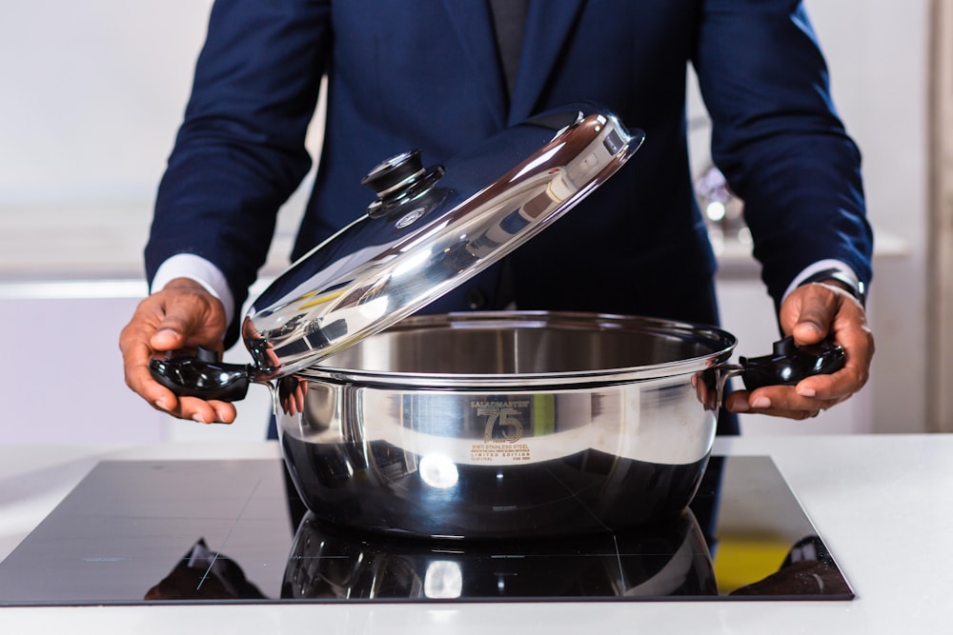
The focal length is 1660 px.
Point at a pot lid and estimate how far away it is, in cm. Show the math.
Pixel: (431, 233)
Opposite edges: (248, 347), (617, 119)
Apparent size = sqrt((617 - 248)**2 + (347 - 119)**2) = 434 px
True size ~ 29.3 cm
Depth = focal length * true size / apparent size = 1660 * 29.3 / 434 = 112.1 cm
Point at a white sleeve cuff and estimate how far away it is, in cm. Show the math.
Pixel: (199, 276)
Opposite edges: (162, 263), (233, 296)
Apparent size = sqrt((233 - 162)**2 + (296 - 263)**2) = 78 px
True size ~ 7.5 cm
Depth = focal length * true size / apparent size = 1660 * 7.5 / 78 = 159.6 cm
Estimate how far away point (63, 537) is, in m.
1.256
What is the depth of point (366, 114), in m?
1.729
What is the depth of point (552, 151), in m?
1.133
